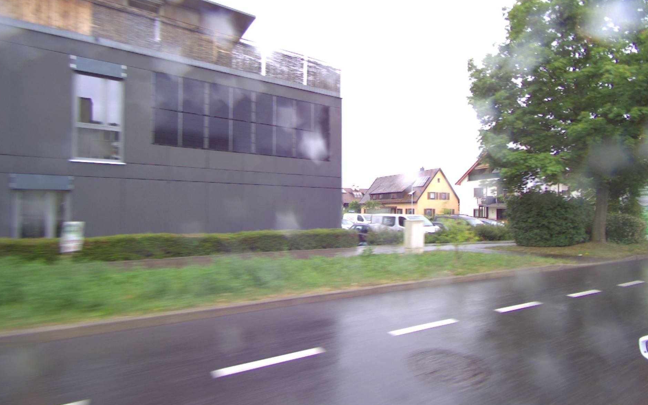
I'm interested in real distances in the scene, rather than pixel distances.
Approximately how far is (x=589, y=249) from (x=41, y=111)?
17560 millimetres

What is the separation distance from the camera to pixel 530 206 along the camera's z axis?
13084 millimetres

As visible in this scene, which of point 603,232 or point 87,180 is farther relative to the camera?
point 603,232

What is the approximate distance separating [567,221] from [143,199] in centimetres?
1507

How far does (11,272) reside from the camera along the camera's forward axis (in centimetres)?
488

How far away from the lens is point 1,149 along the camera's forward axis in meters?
9.32

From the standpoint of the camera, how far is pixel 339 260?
28.9 feet

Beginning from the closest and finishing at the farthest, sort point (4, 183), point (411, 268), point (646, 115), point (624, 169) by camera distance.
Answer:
point (411, 268) → point (4, 183) → point (646, 115) → point (624, 169)

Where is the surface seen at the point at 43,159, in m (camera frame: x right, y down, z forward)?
(-8.04, -1.17, 9.79)

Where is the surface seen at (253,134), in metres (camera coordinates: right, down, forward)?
(-2.70, -2.51, 13.08)

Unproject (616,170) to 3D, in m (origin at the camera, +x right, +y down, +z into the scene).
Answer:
(10.93, -1.16, 12.53)

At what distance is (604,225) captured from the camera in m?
14.2

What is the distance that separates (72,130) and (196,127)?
11.6ft

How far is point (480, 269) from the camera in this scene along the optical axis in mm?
7222

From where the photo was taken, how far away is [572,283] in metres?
12.4

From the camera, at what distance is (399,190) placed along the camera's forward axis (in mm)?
57457

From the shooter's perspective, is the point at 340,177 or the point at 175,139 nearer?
the point at 175,139

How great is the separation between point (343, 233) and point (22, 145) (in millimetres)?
10495

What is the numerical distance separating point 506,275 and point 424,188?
48.5 meters

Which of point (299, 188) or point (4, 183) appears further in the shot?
point (299, 188)

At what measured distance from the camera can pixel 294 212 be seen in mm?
13980

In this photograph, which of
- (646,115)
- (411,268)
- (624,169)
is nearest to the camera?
(411,268)

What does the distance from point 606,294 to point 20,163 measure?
2197 centimetres
